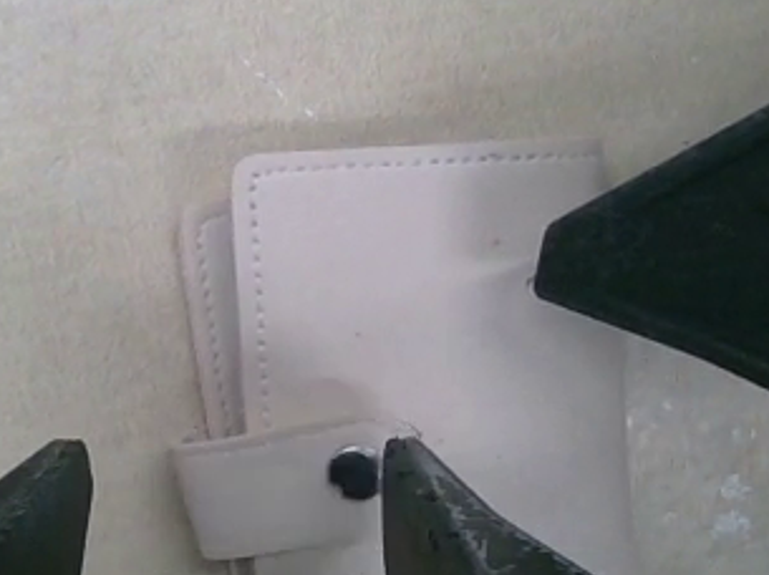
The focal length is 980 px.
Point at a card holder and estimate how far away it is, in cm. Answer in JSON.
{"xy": [361, 306], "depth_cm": 18.5}
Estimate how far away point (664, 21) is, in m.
0.197
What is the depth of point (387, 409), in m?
0.188
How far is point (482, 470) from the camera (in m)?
0.194
